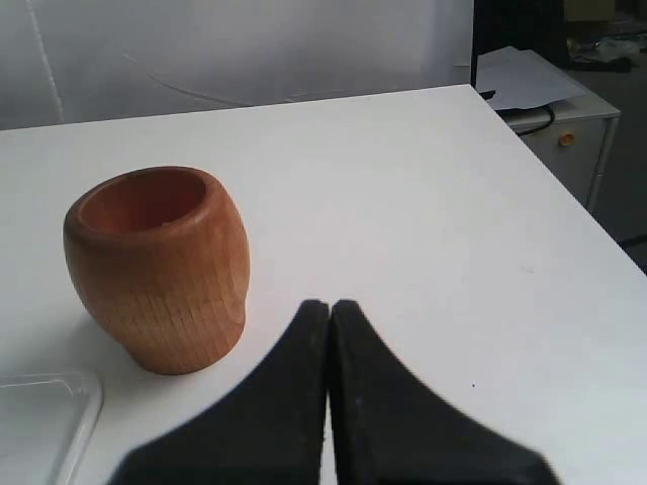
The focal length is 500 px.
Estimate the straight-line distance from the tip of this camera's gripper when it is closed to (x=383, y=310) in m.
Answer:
0.244

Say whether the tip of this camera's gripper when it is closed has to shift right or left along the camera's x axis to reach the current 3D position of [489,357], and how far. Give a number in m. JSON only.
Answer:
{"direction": "right", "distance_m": 0.106}

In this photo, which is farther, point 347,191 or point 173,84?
point 173,84

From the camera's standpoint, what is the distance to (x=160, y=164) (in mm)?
564

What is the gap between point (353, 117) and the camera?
631 millimetres

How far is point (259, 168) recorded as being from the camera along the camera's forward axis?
21.30 inches

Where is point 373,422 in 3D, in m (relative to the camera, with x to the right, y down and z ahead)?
(0.007, 0.026, 0.065)

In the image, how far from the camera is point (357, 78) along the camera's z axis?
2.511ft

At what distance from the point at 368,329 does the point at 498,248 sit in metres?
0.336

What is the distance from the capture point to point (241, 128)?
2.057ft

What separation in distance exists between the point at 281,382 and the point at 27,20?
759 millimetres

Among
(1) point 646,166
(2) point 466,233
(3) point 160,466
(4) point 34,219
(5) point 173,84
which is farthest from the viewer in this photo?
(1) point 646,166

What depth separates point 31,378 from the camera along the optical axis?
12.99 inches

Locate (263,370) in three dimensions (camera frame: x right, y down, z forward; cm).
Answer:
(-1.0, 2.5, 8.3)

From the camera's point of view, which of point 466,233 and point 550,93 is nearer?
point 466,233

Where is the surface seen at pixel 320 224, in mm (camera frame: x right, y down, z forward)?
(-1, 3, 450)

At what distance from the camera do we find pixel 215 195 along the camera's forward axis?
293 mm

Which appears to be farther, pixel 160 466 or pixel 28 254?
pixel 28 254

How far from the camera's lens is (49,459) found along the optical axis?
283 millimetres

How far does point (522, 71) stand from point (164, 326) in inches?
39.69

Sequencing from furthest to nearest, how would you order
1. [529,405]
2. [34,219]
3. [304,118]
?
1. [304,118]
2. [34,219]
3. [529,405]

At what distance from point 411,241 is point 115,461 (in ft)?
0.866

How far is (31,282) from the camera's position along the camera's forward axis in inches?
16.16

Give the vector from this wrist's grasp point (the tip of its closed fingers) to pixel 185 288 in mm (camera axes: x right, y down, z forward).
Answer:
(-77, 3, 154)

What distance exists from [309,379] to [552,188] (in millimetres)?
453

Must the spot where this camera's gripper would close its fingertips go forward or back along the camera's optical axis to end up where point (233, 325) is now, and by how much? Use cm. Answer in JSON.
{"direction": "forward", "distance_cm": 20.0}

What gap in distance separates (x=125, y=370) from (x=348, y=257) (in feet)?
0.603
